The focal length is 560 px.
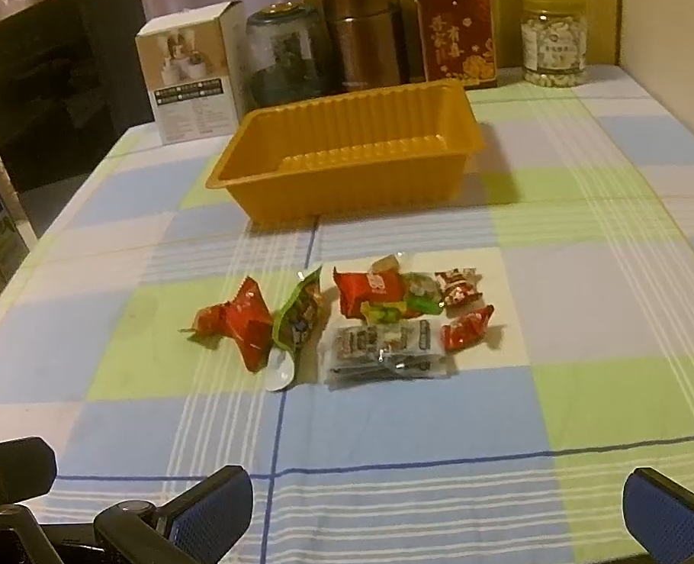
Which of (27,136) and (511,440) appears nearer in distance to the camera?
(511,440)

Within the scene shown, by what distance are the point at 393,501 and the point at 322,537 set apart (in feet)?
0.152

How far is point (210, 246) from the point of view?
1.931ft

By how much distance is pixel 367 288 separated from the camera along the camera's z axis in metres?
0.429

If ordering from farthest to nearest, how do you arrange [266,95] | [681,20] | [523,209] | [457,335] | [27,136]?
[27,136]
[266,95]
[681,20]
[523,209]
[457,335]

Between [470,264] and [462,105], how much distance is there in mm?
216

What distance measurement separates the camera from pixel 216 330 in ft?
1.518

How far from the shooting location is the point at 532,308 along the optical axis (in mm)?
422

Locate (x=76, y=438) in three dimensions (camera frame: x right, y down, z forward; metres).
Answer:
(-0.216, 0.115, 0.402)

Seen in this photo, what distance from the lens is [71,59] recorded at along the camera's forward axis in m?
0.954

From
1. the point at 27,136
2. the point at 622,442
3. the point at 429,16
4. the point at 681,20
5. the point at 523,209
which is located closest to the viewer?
the point at 622,442

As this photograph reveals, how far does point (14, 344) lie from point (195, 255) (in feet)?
0.711

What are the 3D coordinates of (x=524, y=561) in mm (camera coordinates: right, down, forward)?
(90, 146, 263)

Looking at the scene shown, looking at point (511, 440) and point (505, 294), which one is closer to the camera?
point (511, 440)

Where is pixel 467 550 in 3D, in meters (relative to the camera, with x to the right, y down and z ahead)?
(0.062, 0.143, 0.276)

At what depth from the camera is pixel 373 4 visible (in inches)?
29.29

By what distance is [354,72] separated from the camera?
80.9cm

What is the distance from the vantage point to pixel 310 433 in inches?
14.49

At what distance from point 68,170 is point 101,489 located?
3.077ft

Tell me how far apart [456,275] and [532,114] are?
387mm

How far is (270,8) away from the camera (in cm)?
78.5

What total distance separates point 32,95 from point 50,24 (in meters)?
0.160

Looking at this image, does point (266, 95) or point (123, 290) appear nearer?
point (123, 290)
